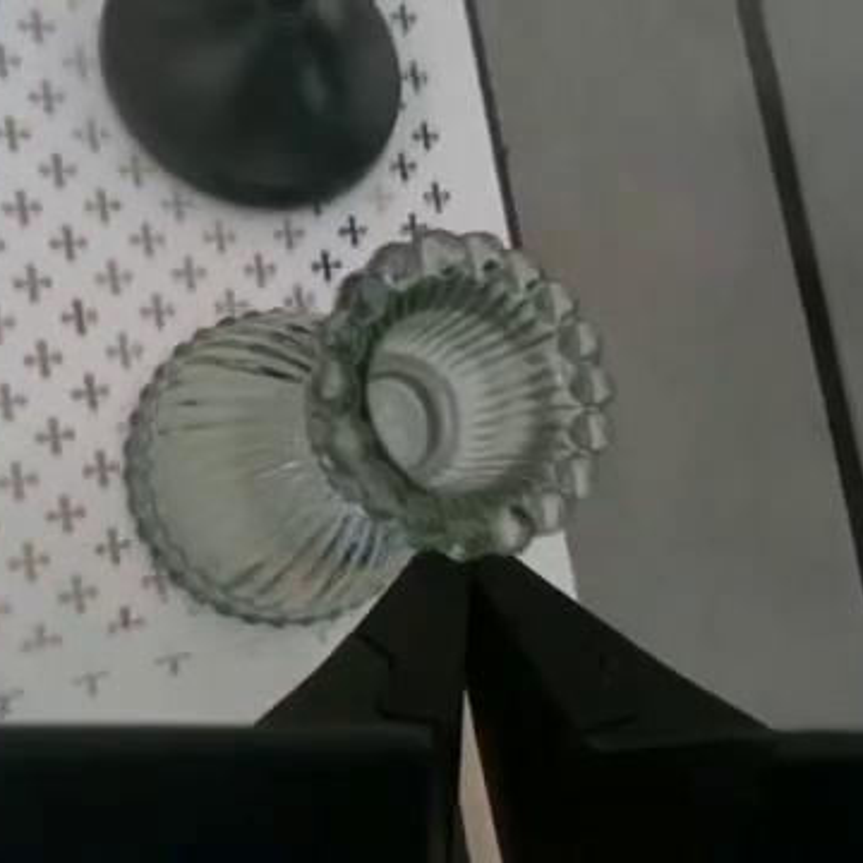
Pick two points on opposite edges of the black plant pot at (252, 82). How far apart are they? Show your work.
Physical size ≈ 6.3 cm
Edge pixels: (116, 104), (399, 104)
Apparent size = 399 − 116 = 283 px
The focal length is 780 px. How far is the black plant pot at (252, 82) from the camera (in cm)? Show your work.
Distance from the camera = focal length × physical size / apparent size = 780 × 6.3 / 283 = 17.4 cm
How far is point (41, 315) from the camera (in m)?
0.16
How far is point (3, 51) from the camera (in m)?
0.16
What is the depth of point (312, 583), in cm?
14.6
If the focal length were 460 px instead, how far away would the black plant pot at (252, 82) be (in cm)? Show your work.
Distance from the camera = focal length × physical size / apparent size = 460 × 6.3 / 283 = 10.2 cm
